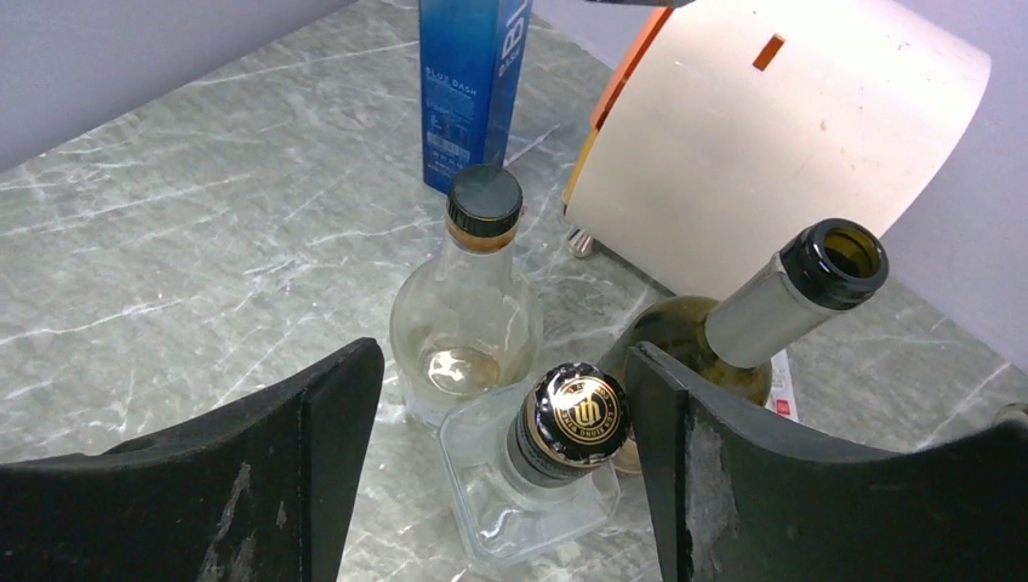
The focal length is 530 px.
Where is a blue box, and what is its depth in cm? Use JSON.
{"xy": [473, 29], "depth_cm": 33.7}
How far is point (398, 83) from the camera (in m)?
0.56
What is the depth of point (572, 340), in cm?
45.4
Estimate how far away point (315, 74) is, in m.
0.55
